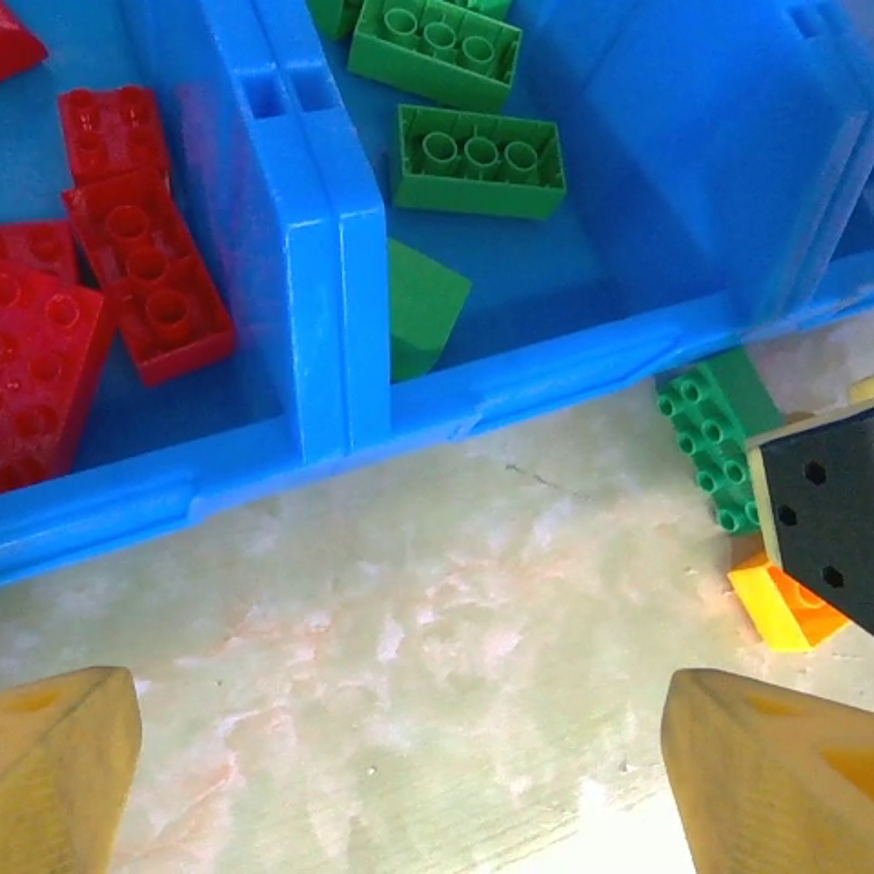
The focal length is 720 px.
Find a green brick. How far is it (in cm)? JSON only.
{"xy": [716, 405], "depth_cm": 25.6}
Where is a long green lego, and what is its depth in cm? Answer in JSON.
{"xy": [457, 162], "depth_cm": 27.0}
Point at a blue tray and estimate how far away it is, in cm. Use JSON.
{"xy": [738, 210], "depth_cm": 22.2}
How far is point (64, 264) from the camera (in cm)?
21.9
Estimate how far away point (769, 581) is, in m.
0.245
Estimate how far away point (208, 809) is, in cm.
20.7
